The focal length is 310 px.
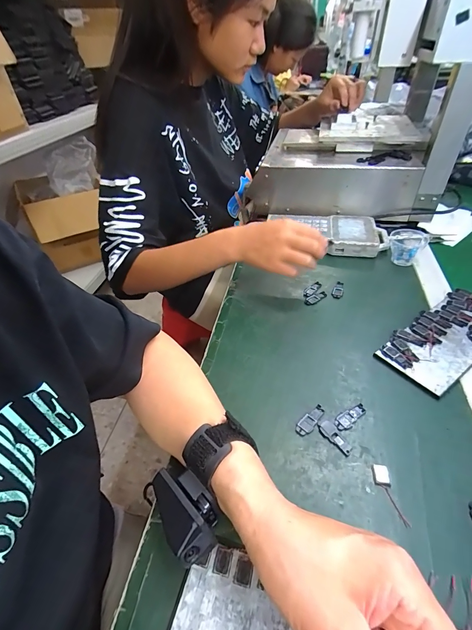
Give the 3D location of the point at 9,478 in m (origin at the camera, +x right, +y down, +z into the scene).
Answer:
(-0.156, 0.112, 0.213)

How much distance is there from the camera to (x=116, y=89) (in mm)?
525

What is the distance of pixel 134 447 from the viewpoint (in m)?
1.05

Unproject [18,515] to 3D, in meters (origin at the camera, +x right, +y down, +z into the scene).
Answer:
(-0.154, 0.141, 0.219)

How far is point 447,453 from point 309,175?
0.49 m

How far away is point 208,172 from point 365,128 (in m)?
0.34

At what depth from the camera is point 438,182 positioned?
54.1 cm

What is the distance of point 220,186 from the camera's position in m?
0.75

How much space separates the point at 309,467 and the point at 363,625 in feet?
0.46

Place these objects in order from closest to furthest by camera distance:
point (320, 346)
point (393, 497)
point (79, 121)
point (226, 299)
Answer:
1. point (393, 497)
2. point (320, 346)
3. point (226, 299)
4. point (79, 121)

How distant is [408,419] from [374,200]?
0.42 m

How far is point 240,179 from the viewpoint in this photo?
80.8 centimetres

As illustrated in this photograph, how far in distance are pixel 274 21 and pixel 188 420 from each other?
1491 mm

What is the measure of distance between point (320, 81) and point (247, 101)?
1.41 m

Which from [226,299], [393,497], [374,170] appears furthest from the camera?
[374,170]

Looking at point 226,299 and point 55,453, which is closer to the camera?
point 55,453

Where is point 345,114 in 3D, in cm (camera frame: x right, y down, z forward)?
(21.2, -38.9, 60.0)

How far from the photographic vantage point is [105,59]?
1.40m

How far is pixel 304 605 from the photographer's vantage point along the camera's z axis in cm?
15.8

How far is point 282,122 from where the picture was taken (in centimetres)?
87.3

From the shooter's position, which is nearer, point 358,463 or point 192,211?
point 358,463

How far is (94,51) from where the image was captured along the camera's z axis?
1.40 meters
